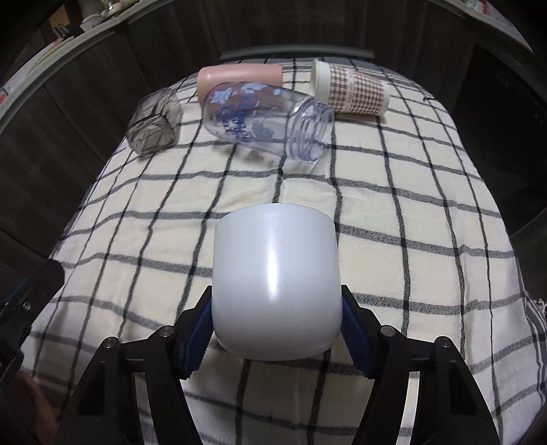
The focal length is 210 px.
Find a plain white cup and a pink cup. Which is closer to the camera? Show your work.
Plain white cup: at (276, 271), depth ≈ 8.3 cm
Pink cup: at (270, 74), depth ≈ 20.2 cm
Comparison: 8.3 < 20.2
Answer: plain white cup
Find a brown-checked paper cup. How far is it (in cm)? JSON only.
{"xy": [341, 87], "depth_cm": 18.5}
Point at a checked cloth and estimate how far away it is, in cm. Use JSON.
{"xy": [428, 257], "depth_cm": 14.6}
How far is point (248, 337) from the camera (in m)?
0.080
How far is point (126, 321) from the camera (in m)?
0.145
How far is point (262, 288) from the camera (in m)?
0.081
